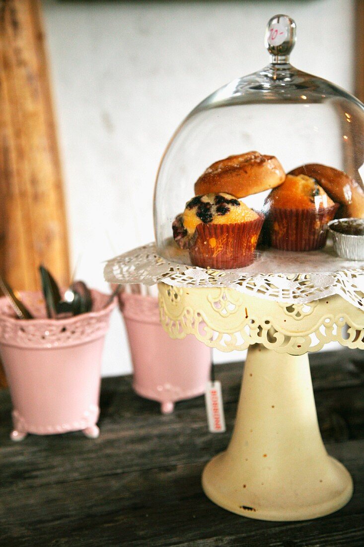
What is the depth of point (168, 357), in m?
0.963
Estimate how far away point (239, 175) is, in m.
0.671
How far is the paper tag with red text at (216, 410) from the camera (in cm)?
89.7
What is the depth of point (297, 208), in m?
0.670
